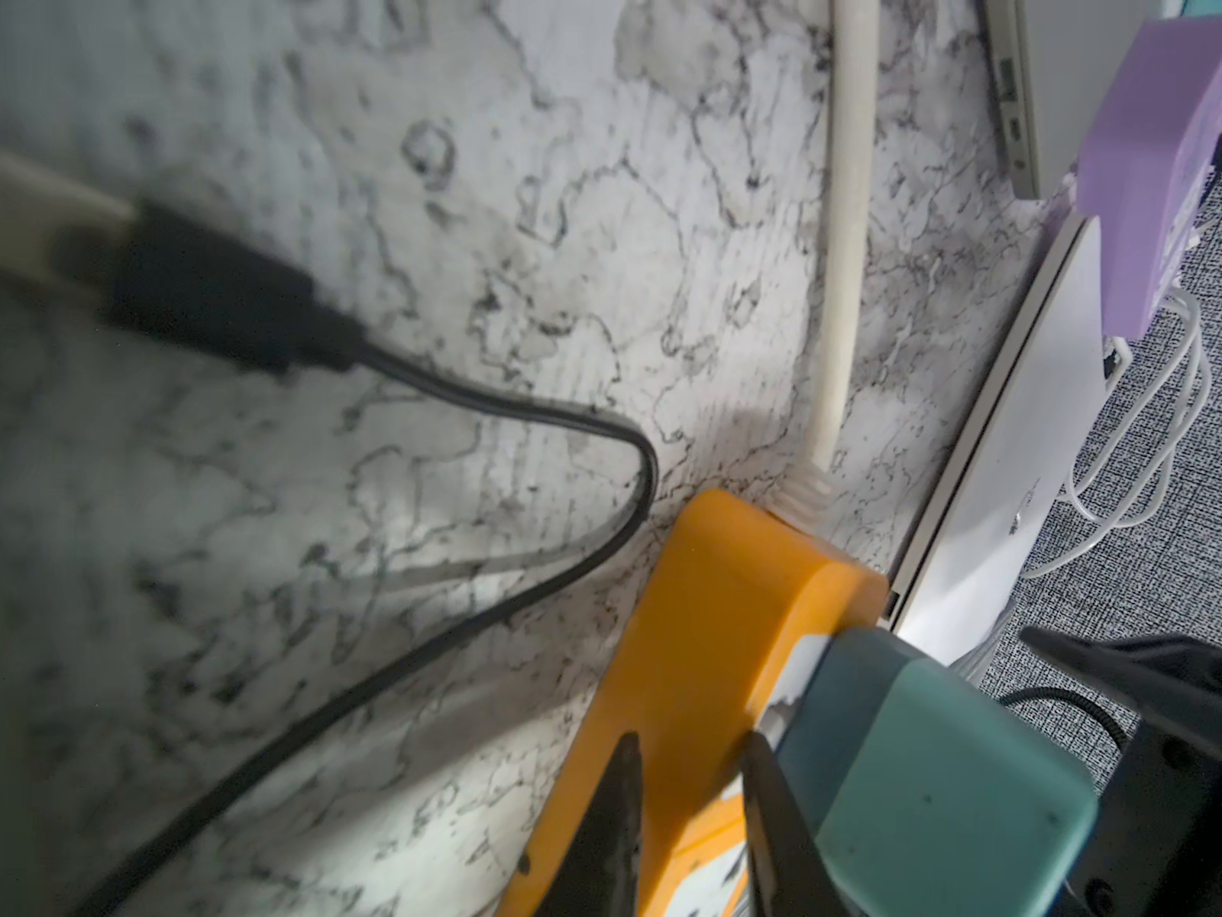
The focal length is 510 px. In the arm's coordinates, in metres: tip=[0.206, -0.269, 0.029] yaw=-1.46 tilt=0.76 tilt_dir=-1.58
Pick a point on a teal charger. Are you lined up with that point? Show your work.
Teal charger: at (945, 804)
Going straight down, the gripper lands at: (677, 756)
Gap right in the image: about 0.028 m
Gap up in the image: about 0.000 m
Image right, in the arm's axes = (cos(yaw), sin(yaw)) = (cos(-1.46), sin(-1.46)) = (0.111, -0.994)
Image up, in the arm's axes = (-sin(yaw), cos(yaw)) = (0.994, 0.111)
Move = gap right * image right + gap up * image up = 0.028 * (0.111, -0.994) + 0.000 * (0.994, 0.111) = (0.003, -0.028) m
New position = tip + move = (0.206, -0.269) + (0.003, -0.028) = (0.209, -0.297) m
Distance to move = sqrt(0.003^2 + (-0.028)^2) = 0.028 m
Lined up (within 0.02 m)? 0.028 >= 0.02, so no
